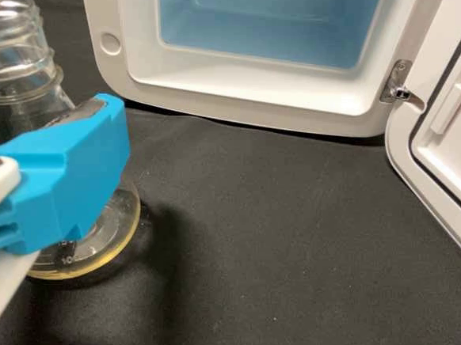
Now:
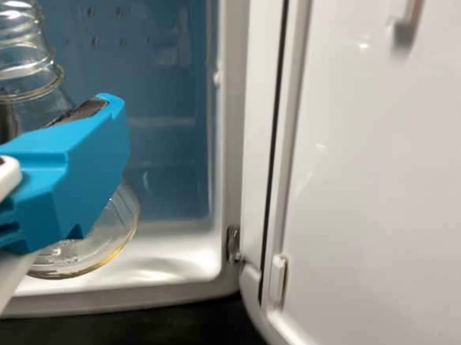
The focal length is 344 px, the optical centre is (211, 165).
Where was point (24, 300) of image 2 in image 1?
[186, 95]
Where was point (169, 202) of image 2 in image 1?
[313, 50]
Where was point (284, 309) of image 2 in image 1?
[443, 141]
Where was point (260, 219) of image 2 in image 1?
[453, 43]
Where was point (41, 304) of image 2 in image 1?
[198, 102]
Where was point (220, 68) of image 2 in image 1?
out of view
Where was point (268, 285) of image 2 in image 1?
[435, 115]
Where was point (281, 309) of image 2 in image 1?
[438, 142]
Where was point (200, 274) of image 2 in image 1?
[345, 109]
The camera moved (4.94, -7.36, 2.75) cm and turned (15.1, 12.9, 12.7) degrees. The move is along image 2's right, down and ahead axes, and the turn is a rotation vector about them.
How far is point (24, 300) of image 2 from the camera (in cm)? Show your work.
Match in image 1: (186, 95)
Lens distortion: small
Corrected for the turn = (186, 95) rotated by (-15.1, -12.9, -12.7) degrees = (101, 201)
Disparity in y = 201 − 300 = -99 px
Pixels from centre = 201 − 165 = 36 px
Depth = (focal length × move down − pixels from centre × move ahead) / disparity = (344 × (-7.36) − 36 × 2.75) / (-99) = (-2531.84 − 99) / (-99) = -2630.84 / (-99) = 26.6 cm
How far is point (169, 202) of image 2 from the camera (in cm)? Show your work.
Match in image 1: (313, 50)
Lens distortion: small
Corrected for the turn = (313, 50) rotated by (-15.1, -12.9, -12.7) degrees = (214, 137)
Disparity in y = 137 − 202 = -65 px
Pixels from centre = 137 − 165 = -28 px
Depth = (focal length × move down − pixels from centre × move ahead) / disparity = (344 × (-7.36) − (-28) × 2.75) / (-65) = (-2531.84 − (-77)) / (-65) = -2454.84 / (-65) = 37.8 cm
